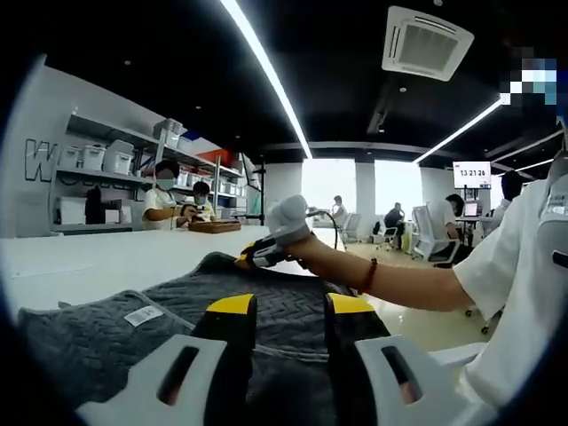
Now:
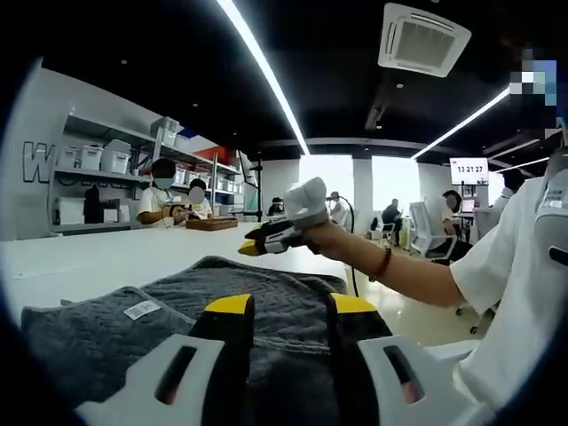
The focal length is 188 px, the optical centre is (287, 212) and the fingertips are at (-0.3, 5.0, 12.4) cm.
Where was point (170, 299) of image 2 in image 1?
[173, 305]
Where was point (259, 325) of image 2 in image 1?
[268, 332]
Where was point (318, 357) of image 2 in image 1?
[326, 365]
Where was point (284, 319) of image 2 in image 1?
[294, 326]
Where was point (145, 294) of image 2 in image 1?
[147, 298]
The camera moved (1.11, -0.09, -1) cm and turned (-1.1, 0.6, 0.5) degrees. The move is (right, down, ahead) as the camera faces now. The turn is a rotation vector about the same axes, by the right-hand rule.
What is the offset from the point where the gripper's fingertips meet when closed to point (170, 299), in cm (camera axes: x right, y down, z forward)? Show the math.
Same point in image 1: (173, 305)
Lens distortion: too large to triangulate
Depth by eye ≈ 22.3 cm
Right of the camera ≈ -17.7 cm
Down from the camera ≈ 13.2 cm
From the fingertips = (right, down, depth) − fingertips = (-17.7, 13.2, 22.3) − (-0.3, 5.0, 12.4) = (-17.4, 8.2, 9.9) cm
Is that point where the fingertips would close? no
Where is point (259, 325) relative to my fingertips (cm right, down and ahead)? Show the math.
Same point in image 1: (268, 332)
Lens distortion: too large to triangulate
Depth by eye ≈ 19.6 cm
Right of the camera ≈ -3.3 cm
Down from the camera ≈ 13.6 cm
From the fingertips = (right, down, depth) − fingertips = (-3.3, 13.6, 19.6) − (-0.3, 5.0, 12.4) = (-3.0, 8.6, 7.2) cm
Is that point where the fingertips would close? no
